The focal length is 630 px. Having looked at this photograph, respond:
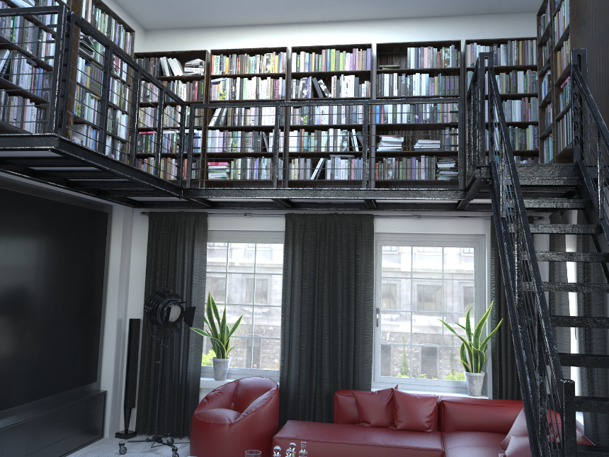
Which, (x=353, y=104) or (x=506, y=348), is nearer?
(x=353, y=104)

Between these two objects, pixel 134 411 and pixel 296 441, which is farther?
pixel 134 411

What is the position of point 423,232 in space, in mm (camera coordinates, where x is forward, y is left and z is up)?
(6491, -1221, -34)

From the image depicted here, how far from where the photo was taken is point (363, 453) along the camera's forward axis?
17.5 feet

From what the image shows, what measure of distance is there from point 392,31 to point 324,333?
10.8 ft

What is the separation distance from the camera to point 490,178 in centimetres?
439

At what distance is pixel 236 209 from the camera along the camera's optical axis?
685 centimetres

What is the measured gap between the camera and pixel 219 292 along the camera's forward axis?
274 inches

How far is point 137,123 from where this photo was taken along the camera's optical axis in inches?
195

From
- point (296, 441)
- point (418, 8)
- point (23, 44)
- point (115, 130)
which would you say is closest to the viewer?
point (23, 44)

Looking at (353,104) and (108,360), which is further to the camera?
(108,360)

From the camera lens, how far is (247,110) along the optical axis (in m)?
6.65

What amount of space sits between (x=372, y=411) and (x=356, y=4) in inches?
159

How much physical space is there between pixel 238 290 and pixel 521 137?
3.35 m

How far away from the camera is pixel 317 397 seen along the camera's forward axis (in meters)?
6.45

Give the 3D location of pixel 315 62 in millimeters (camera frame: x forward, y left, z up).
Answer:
(6562, -116, 1752)

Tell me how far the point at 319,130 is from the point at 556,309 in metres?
2.84

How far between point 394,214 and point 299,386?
2.01 m

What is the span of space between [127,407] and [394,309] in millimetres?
2957

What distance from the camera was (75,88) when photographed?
520 centimetres

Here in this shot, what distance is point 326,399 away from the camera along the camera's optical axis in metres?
6.39

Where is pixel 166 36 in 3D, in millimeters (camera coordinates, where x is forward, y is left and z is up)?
(7177, 1601, 2231)

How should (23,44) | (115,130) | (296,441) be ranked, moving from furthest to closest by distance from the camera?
(115,130), (296,441), (23,44)
